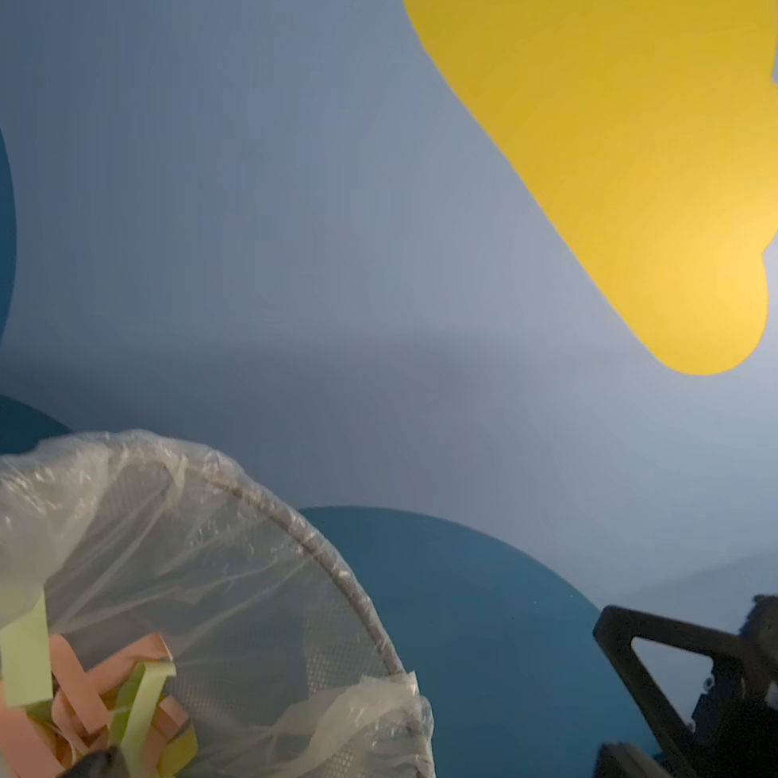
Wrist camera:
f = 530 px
Say whether the pink sticky note at (71, 675) is less than 0.2 m from the pincer tips. (Y/N)
Answer:
N
